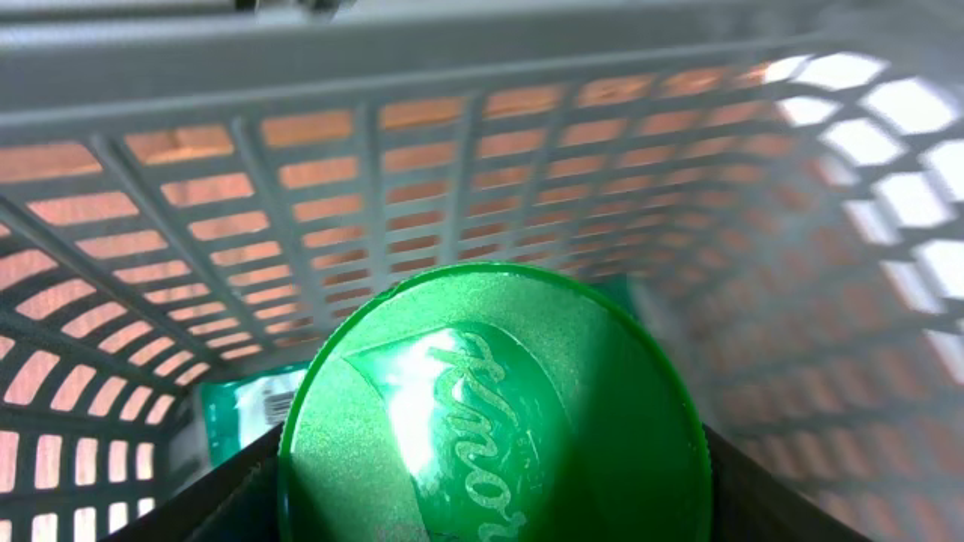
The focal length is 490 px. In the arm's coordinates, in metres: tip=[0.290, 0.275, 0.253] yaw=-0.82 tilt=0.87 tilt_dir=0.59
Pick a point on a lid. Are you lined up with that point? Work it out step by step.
Lid: at (493, 422)
Where the gripper would land if lowered straight down: (481, 444)
Offset right in the image ≈ -0.002 m
Offset up in the image ≈ 0.002 m
Image right, in the arm's axes = (cos(yaw), sin(yaw)) = (cos(-0.82), sin(-0.82)) = (0.682, -0.731)
Image up, in the arm's axes = (-sin(yaw), cos(yaw)) = (0.731, 0.682)
Move = offset right · image right + offset up · image up = -0.002 · (0.682, -0.731) + 0.002 · (0.731, 0.682) = (0.000, 0.003) m
Goal = tip + move = (0.290, 0.275) + (0.000, 0.003) = (0.290, 0.278) m
Distance to move = √(0.000² + 0.003²) = 0.003 m
Lined up (within 0.02 m)? 0.003 < 0.02, so yes
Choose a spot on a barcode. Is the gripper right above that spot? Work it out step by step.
Barcode: at (276, 401)
Where the gripper would land if lowered straight down: (481, 444)
Offset right in the image ≈ -0.088 m
Offset up in the image ≈ 0.037 m
Image right, in the arm's axes = (cos(yaw), sin(yaw)) = (cos(-0.82), sin(-0.82)) = (0.682, -0.731)
Image up, in the arm's axes = (-sin(yaw), cos(yaw)) = (0.731, 0.682)
Move = offset right · image right + offset up · image up = -0.088 · (0.682, -0.731) + 0.037 · (0.731, 0.682) = (-0.033, 0.090) m
Goal = tip + move = (0.290, 0.275) + (-0.033, 0.090) = (0.257, 0.365) m
Distance to move = √((-0.033)² + 0.090²) = 0.096 m
Lined up (within 0.02 m)? 0.096 ≥ 0.02, so no
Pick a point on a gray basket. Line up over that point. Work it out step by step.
Gray basket: at (262, 158)
Where the gripper would land if lowered straight down: (481, 444)
Offset right in the image ≈ -0.065 m
Offset up in the image ≈ 0.088 m
Image right, in the arm's axes = (cos(yaw), sin(yaw)) = (cos(-0.82), sin(-0.82)) = (0.682, -0.731)
Image up, in the arm's axes = (-sin(yaw), cos(yaw)) = (0.731, 0.682)
Move = offset right · image right + offset up · image up = -0.065 · (0.682, -0.731) + 0.088 · (0.731, 0.682) = (0.020, 0.108) m
Goal = tip + move = (0.290, 0.275) + (0.020, 0.108) = (0.310, 0.383) m
Distance to move = √(0.020² + 0.108²) = 0.110 m
Already lined up (within 0.02 m)? 0.110 ≥ 0.02, so no
